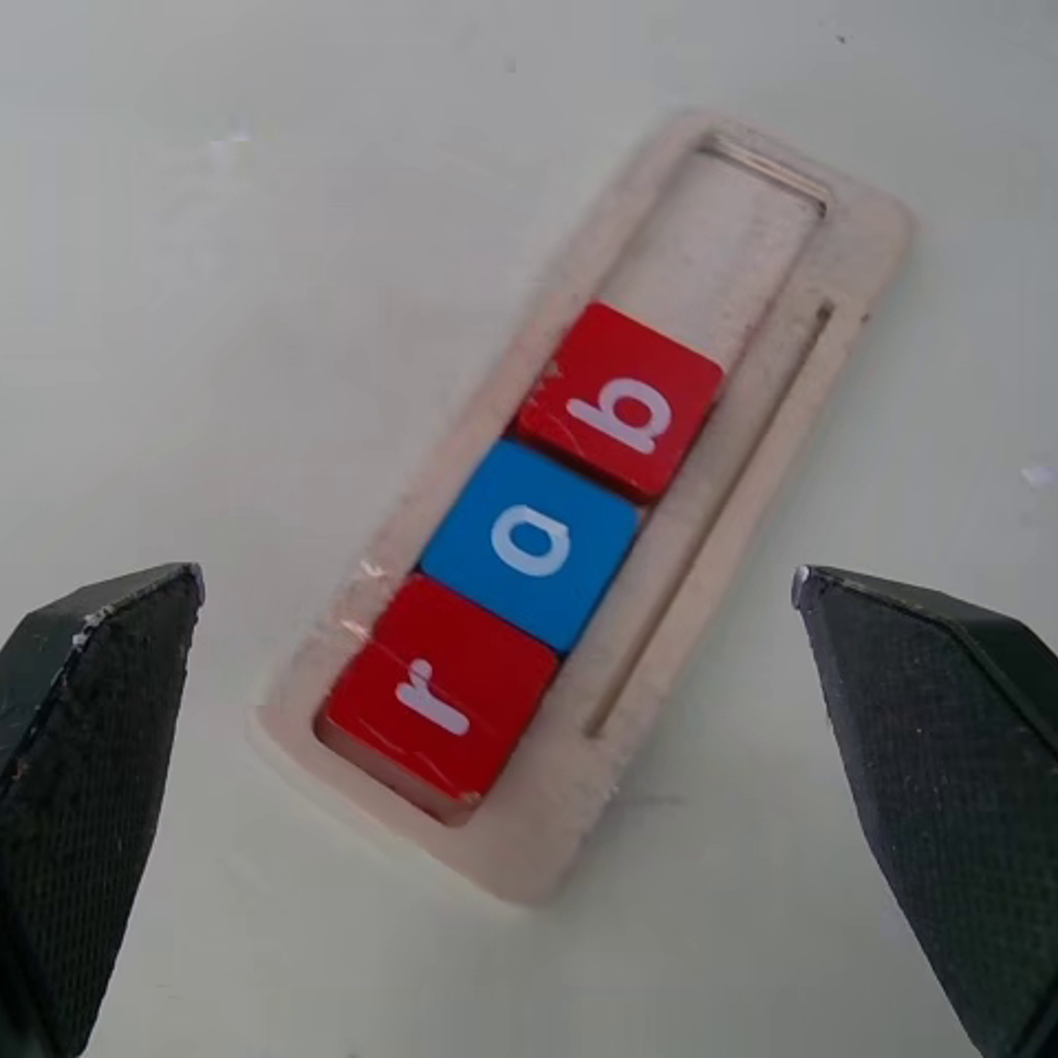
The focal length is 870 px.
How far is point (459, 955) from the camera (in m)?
0.145
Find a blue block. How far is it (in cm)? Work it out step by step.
Location: (536, 538)
Edge pixels: (459, 499), (606, 584)
Size in pixels = sqrt((606 - 459)**2 + (584 - 499)**2) = 170 px
Physical size ~ 3.1 cm
Distance from the camera = focal length * physical size / size in pixels = 870 * 3.1 / 170 = 15.9 cm
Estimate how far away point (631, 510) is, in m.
0.160
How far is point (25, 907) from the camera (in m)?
0.062
